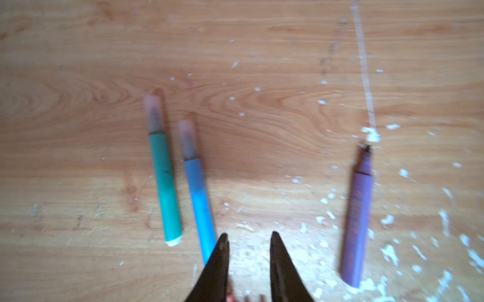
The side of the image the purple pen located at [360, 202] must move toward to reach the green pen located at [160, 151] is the left.
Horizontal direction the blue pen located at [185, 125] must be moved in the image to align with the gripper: right.
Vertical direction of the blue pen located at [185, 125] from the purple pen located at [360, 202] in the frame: up
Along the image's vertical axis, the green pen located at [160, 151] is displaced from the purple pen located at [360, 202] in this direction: up.
